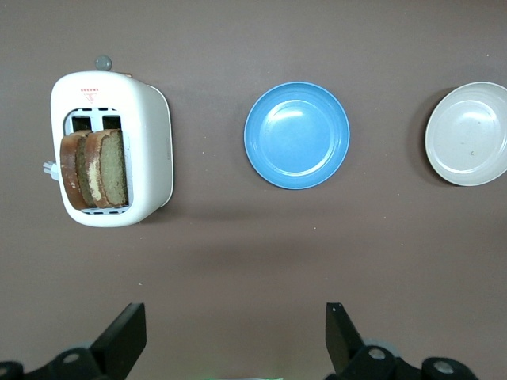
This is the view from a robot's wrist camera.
<question>Swiping the toaster away from the gripper: left or right, from the camera's view?</question>
<answer>left</answer>
<question>To find the toaster in a copy of this photo flipped top-to-bottom, should you look on the right or left?</question>
<answer>left</answer>
